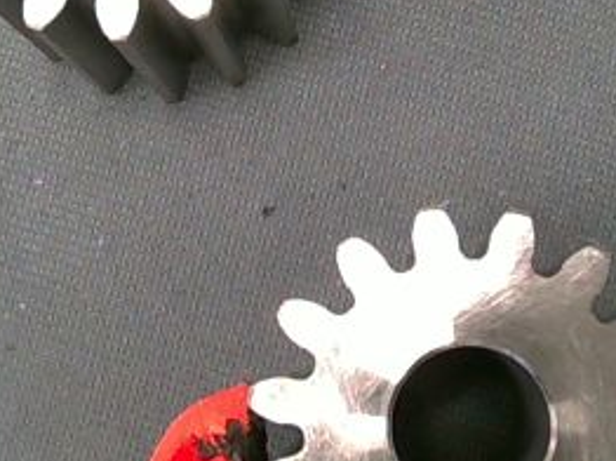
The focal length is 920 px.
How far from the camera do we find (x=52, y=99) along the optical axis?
114 mm

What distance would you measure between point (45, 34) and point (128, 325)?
36mm

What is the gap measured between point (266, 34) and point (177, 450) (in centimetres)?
5.0

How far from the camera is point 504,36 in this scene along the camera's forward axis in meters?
0.111

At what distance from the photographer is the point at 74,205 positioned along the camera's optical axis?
0.112 meters

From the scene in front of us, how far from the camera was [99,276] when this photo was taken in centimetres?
11.1

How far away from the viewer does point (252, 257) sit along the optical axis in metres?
0.110

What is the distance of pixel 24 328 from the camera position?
0.111 metres

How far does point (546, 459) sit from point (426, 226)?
0.025 metres

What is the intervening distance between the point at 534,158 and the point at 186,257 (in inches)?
1.71

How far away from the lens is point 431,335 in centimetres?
8.7

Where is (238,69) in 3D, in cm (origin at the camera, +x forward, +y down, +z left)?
(10.8, -1.9, 0.8)

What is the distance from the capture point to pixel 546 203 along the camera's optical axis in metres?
0.108

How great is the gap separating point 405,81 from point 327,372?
40 millimetres

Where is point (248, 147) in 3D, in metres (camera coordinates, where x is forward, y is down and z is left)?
(0.112, -0.010, 0.007)

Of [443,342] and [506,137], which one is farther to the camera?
[506,137]

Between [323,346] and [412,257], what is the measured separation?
2.2cm

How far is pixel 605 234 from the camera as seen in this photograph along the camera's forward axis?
0.107m

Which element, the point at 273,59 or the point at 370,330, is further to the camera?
the point at 273,59

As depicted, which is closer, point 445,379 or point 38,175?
point 445,379

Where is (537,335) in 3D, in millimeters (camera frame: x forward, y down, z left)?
(86, 10, -22)
